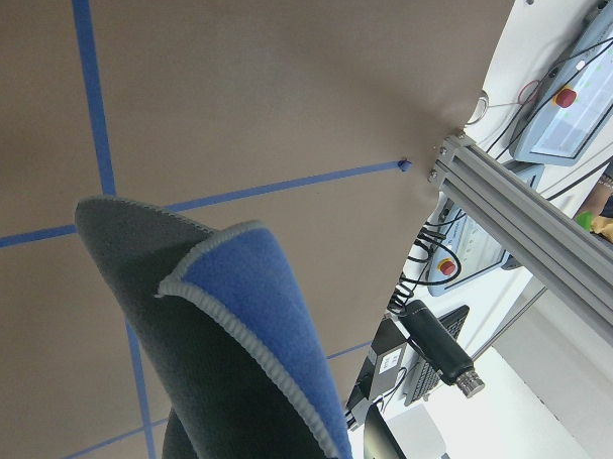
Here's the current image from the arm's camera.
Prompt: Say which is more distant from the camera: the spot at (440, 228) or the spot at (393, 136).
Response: spot at (440, 228)

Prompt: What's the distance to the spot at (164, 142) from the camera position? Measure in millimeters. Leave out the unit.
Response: 387

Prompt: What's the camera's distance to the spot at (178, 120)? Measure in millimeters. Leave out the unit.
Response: 380

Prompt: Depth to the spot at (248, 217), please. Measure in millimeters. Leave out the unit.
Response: 491

